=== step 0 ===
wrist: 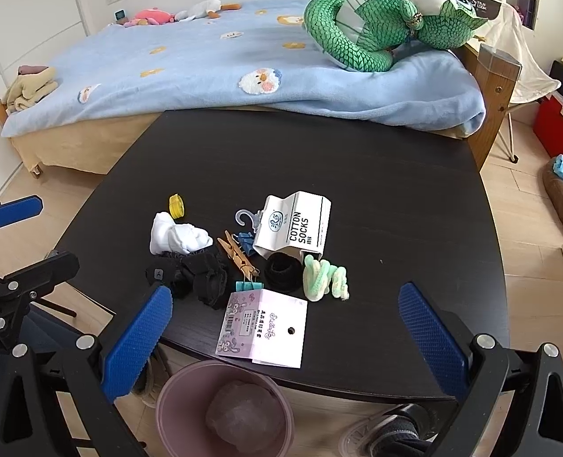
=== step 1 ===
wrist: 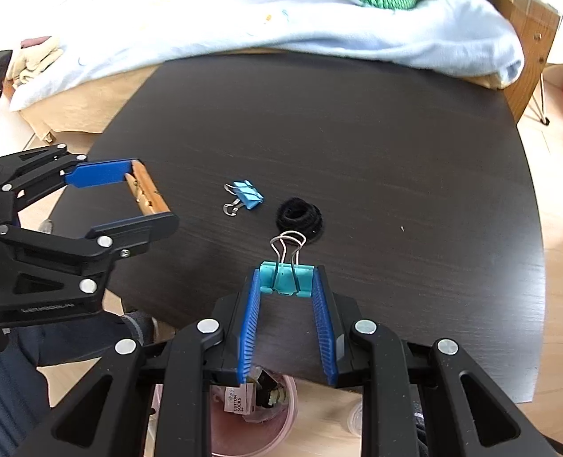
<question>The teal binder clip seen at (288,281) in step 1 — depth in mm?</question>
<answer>Roughly 126 mm.</answer>
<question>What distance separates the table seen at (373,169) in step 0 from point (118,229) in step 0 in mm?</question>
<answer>About 351 mm apart.</answer>
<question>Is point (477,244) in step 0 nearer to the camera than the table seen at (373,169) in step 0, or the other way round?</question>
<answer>Point (477,244) in step 0 is nearer the lens.</answer>
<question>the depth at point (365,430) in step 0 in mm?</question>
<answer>Approximately 407 mm.</answer>
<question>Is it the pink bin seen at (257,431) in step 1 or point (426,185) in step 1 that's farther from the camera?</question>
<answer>It would be the pink bin seen at (257,431) in step 1.</answer>
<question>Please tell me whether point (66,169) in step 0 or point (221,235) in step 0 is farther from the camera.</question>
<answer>Probably point (66,169) in step 0.</answer>
